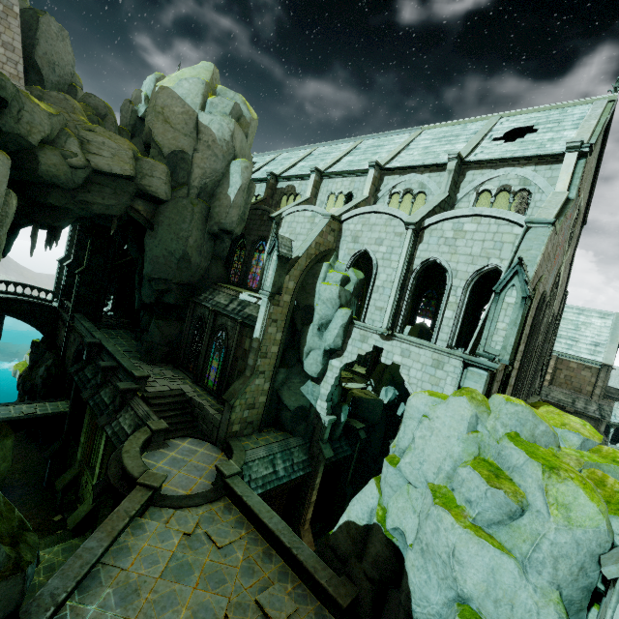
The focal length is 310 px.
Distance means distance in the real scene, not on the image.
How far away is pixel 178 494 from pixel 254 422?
6176 millimetres

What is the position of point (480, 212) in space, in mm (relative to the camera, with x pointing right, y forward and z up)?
(8549, 15500, 4868)

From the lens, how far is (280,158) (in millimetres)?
36938

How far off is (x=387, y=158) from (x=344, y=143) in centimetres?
979

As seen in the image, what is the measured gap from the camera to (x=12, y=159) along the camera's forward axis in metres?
15.3

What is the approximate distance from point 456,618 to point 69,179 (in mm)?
24890

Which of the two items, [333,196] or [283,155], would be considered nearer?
[333,196]

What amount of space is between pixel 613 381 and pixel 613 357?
152ft

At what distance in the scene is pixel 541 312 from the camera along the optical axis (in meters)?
16.7

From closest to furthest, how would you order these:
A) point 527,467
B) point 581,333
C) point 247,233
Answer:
point 527,467
point 247,233
point 581,333

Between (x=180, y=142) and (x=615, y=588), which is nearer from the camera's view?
(x=615, y=588)

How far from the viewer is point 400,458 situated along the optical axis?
11.6 meters

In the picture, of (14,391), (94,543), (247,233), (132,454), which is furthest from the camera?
(14,391)

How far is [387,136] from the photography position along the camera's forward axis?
2869 cm

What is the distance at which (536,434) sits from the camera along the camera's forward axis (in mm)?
9273

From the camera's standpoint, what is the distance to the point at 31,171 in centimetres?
1570

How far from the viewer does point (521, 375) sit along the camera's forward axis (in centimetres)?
1694

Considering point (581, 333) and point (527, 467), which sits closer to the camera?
point (527, 467)

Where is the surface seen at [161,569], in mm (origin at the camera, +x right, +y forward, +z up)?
(-5014, 10453, -8771)

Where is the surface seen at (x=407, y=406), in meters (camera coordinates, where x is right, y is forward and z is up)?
(3.76, 11.87, -3.73)

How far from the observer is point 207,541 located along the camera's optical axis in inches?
473

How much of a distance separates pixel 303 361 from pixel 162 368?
12.1 m

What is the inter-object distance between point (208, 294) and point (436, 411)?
19453 millimetres
